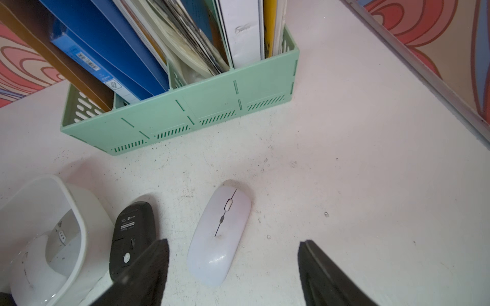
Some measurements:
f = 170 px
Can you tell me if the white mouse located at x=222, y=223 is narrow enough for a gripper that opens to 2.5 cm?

No

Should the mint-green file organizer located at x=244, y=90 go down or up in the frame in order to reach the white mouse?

Down

